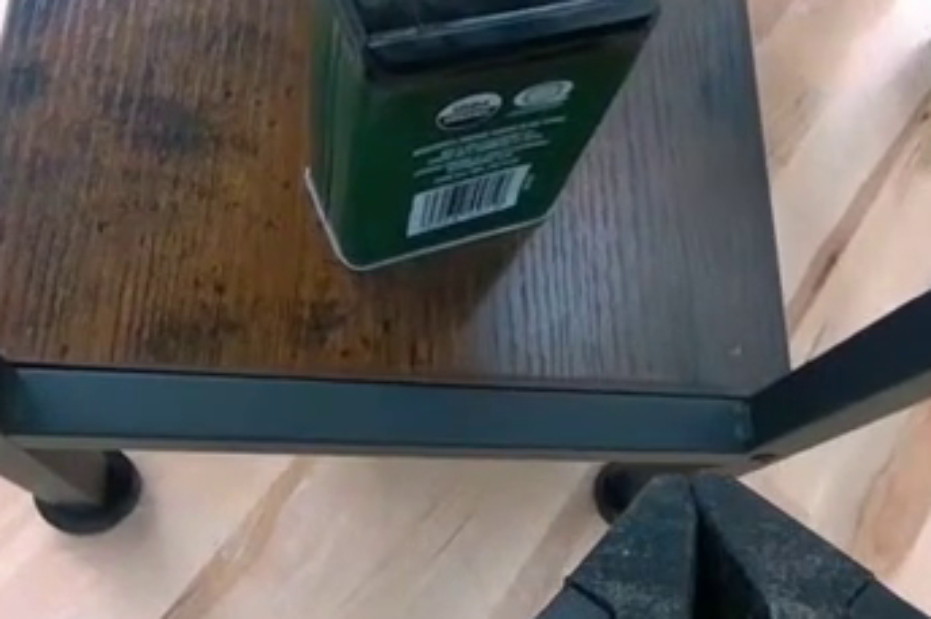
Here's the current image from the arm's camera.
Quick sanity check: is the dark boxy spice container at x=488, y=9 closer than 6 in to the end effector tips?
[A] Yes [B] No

[A]

